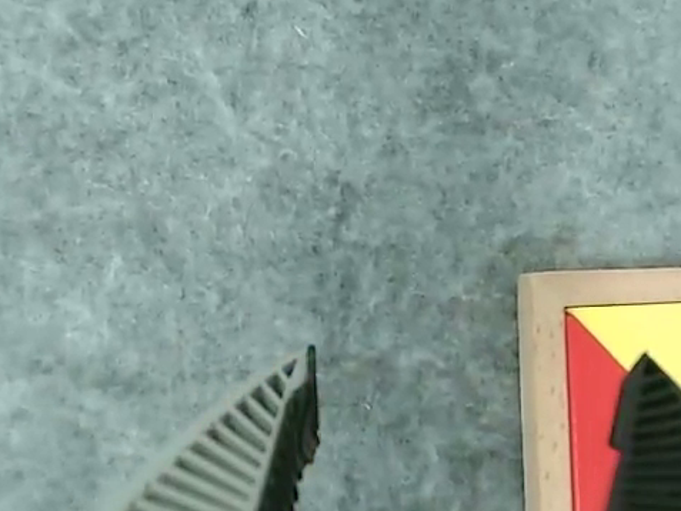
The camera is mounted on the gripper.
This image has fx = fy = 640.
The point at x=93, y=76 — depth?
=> around 16.3 centimetres
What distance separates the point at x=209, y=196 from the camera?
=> around 16.6 centimetres
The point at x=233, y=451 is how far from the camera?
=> around 9.8 centimetres
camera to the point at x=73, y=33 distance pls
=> around 16.3 centimetres
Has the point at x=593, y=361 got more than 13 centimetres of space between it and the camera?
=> yep
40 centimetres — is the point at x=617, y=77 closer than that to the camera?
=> yep
